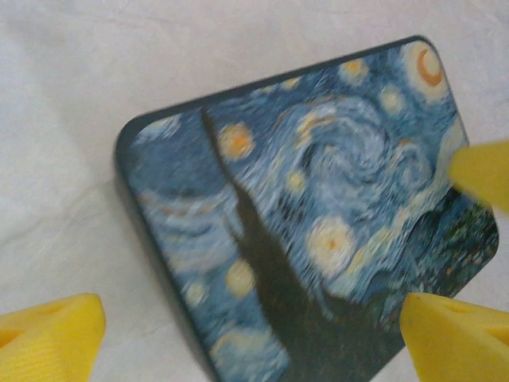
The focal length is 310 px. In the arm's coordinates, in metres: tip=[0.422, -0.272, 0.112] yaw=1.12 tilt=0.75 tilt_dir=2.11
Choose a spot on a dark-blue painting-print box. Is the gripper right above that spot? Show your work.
Dark-blue painting-print box: pixel (290, 196)
Where the gripper would land: (236, 303)
Offset right in the image ≈ 0.021 m
Offset up in the image ≈ 0.036 m
Image right, in the arm's axes = (cos(yaw), sin(yaw)) = (cos(1.12), sin(1.12)) = (0.436, 0.900)
Image up, in the arm's axes = (-sin(yaw), cos(yaw)) = (-0.900, 0.436)
Move = offset right × image right + offset up × image up = 0.021 × (0.436, 0.900) + 0.036 × (-0.900, 0.436) = (-0.023, 0.035) m
Target = tip + move = (0.422, -0.272) + (-0.023, 0.035) = (0.399, -0.237) m
Length of the move = √((-0.023)² + 0.035²) = 0.042 m
Lined up (within 0.02 m)? 0.042 ≥ 0.02, so no
